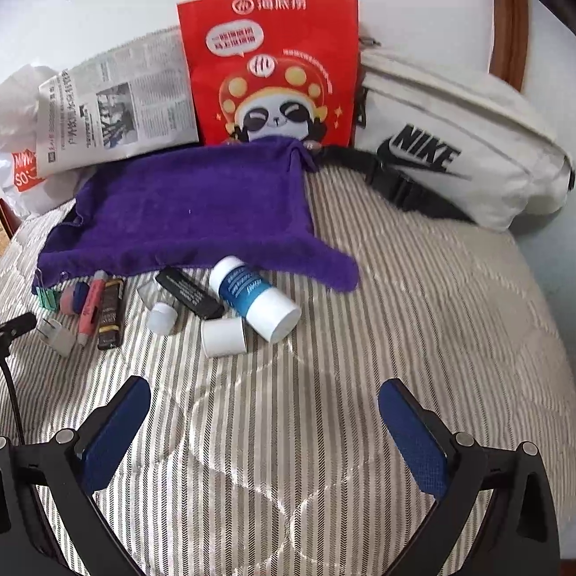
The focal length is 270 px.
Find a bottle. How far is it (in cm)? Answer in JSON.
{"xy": [267, 309], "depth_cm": 19.4}
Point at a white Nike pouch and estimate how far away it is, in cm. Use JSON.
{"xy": [462, 133], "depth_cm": 21.3}
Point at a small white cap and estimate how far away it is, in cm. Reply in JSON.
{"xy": [161, 317], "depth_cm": 21.5}
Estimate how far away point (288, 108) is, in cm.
30.5
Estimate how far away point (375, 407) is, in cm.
17.9
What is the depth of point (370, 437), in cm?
16.7
